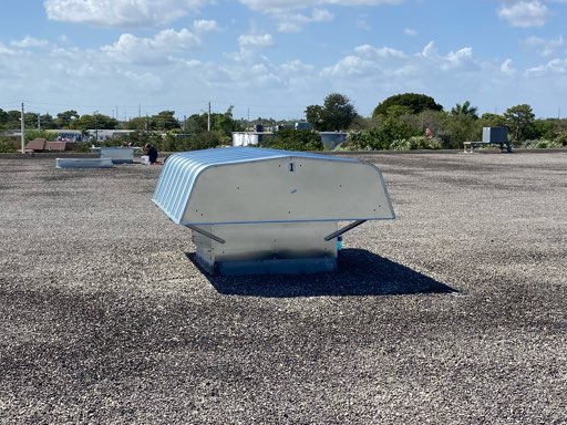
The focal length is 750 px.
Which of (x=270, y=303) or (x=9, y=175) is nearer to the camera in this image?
(x=270, y=303)

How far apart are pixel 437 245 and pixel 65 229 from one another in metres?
5.77

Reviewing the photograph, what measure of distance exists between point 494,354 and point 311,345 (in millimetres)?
1409

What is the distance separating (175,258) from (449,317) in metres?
3.88

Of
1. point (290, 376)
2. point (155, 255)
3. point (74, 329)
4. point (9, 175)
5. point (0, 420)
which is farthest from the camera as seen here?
point (9, 175)

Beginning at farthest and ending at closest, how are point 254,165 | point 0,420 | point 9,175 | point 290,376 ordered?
point 9,175
point 254,165
point 290,376
point 0,420

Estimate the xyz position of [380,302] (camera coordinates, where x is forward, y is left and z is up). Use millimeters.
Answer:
(7474, -951, -895)

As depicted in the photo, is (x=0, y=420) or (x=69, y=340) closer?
(x=0, y=420)

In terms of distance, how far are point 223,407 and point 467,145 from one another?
3711cm

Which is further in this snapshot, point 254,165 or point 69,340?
point 254,165

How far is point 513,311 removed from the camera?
7235 mm

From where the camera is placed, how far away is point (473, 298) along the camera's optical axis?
772 centimetres

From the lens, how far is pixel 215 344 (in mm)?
6019

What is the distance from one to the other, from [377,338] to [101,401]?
2.50 m

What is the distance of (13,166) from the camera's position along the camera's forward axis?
88.7 feet

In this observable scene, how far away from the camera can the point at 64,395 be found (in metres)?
4.83

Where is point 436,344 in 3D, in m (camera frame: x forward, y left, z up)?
(6.14, -1.23, -1.07)

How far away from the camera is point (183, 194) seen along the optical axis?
326 inches

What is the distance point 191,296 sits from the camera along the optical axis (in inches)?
300

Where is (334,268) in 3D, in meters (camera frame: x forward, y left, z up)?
(8.85, -0.60, -0.66)

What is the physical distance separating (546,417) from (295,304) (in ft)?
9.95

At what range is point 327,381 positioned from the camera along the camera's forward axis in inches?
206

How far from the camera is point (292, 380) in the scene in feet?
17.2
